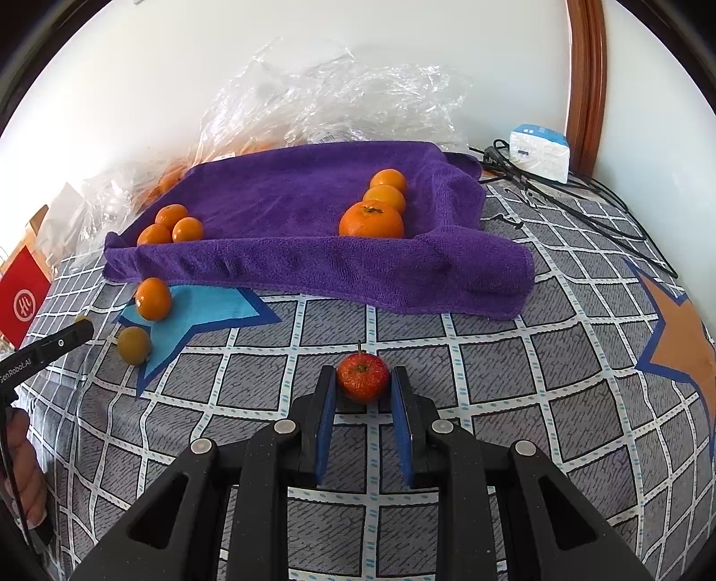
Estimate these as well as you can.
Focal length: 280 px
**Question:** In the real world, how wide is the small red apple?
[A] 2 centimetres
[B] 4 centimetres
**Answer:** [A] 2 centimetres

**Question:** From this vantage point, how far off is the small red apple?
[A] 5 centimetres
[B] 11 centimetres
[C] 22 centimetres
[D] 3 centimetres
**Answer:** [B] 11 centimetres

